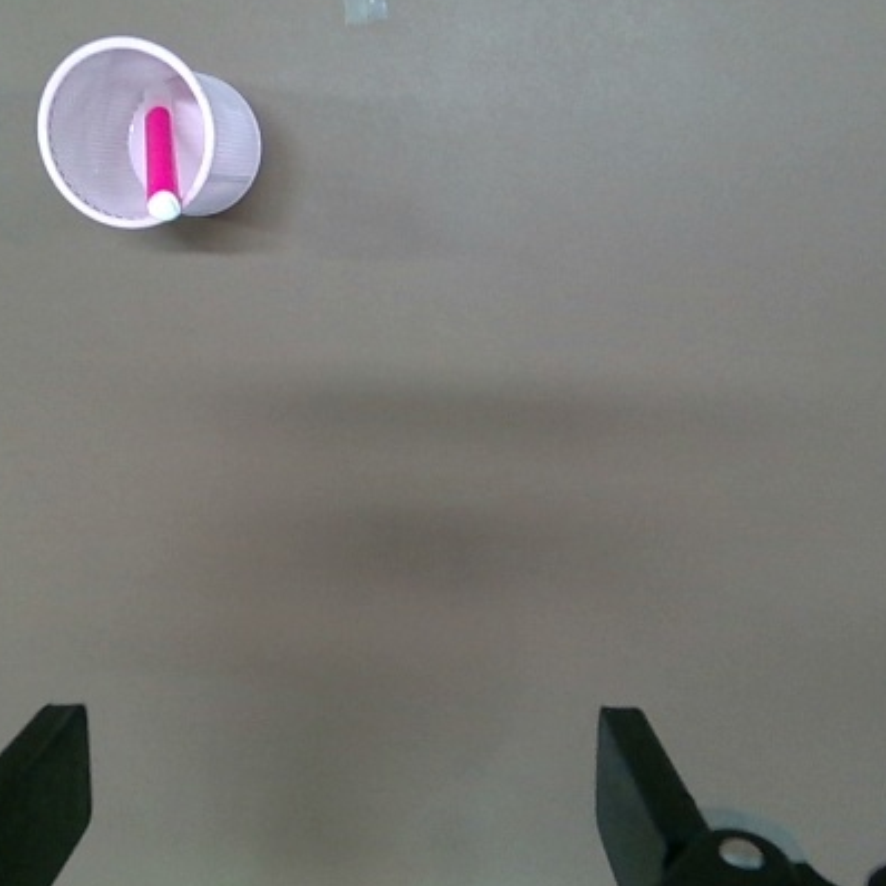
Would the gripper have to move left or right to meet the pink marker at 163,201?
Confirmed: left.

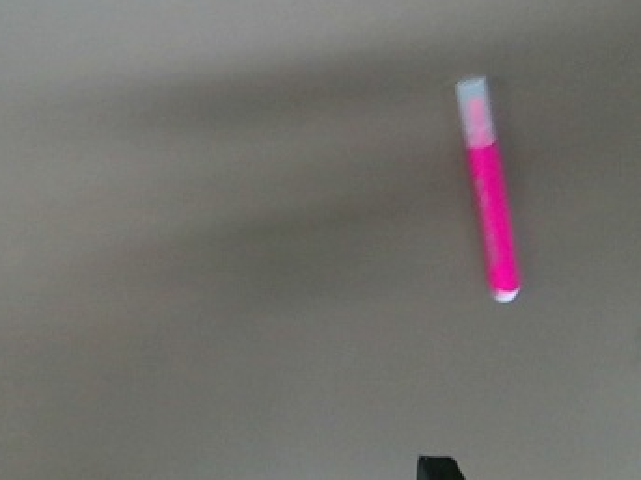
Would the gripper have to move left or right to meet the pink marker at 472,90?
Confirmed: right.

